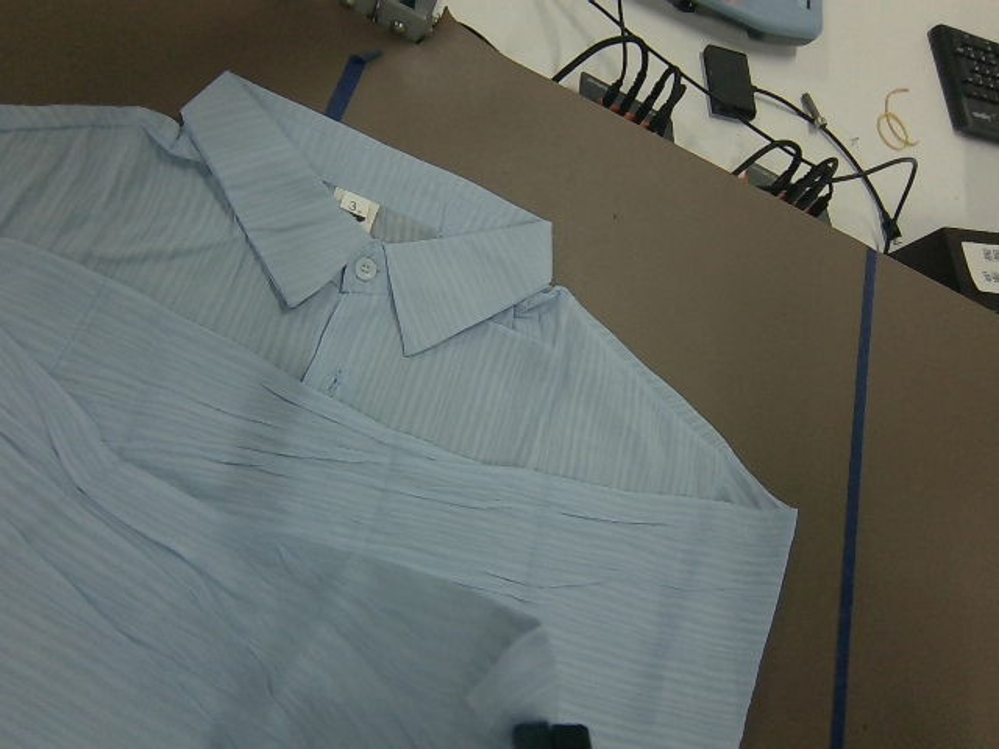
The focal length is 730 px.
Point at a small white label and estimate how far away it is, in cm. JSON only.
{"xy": [355, 203], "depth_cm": 40.5}
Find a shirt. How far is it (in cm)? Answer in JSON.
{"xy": [650, 589], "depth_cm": 41.1}
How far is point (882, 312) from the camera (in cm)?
54.8
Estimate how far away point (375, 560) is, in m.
0.36
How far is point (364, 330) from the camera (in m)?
0.39
